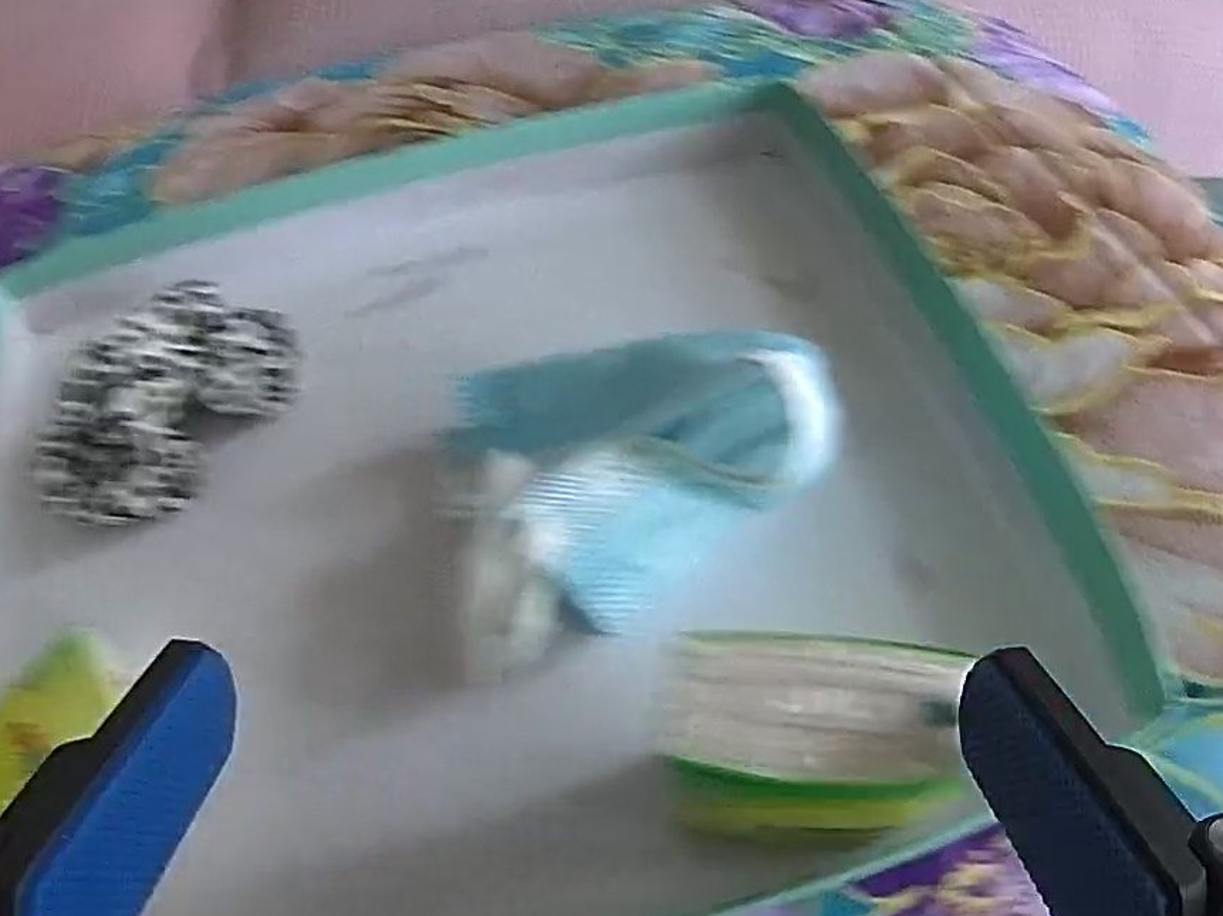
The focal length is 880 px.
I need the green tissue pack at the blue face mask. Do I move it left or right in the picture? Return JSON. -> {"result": "right"}
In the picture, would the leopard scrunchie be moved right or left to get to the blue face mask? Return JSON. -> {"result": "right"}
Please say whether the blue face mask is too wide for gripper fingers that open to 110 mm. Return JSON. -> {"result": false}
